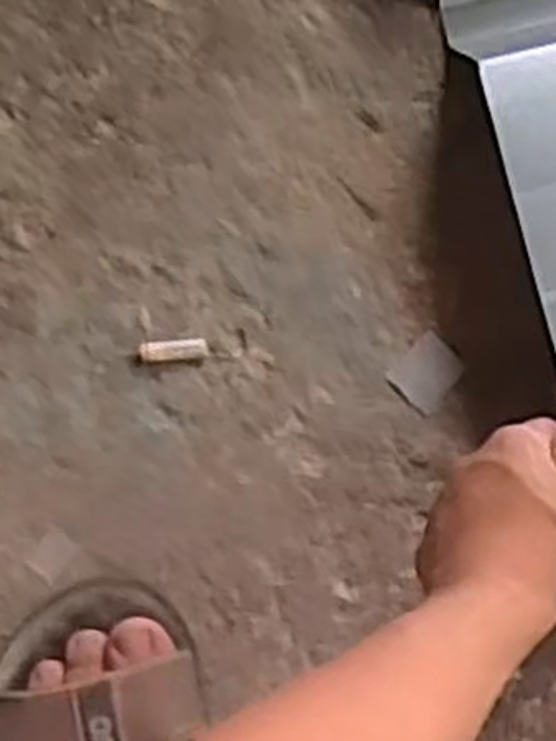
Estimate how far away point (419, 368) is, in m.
0.602
